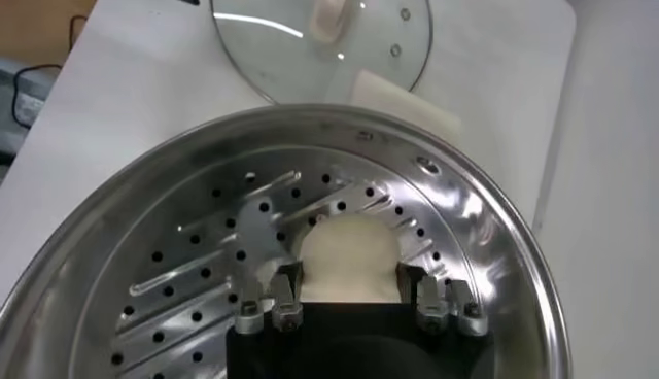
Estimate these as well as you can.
[INFO] the surface at (536, 67) / the surface at (377, 40) distance: 256 mm
[INFO] the surface at (622, 127) distance from viewpoint: 414 mm
[INFO] camera range to the surface at (253, 57): 392 mm
[INFO] depth at the surface at (377, 40): 431 mm
[INFO] the surface at (297, 48) ↔ the surface at (418, 148) distance: 242 mm
[INFO] viewer distance to the surface at (463, 364): 133 mm
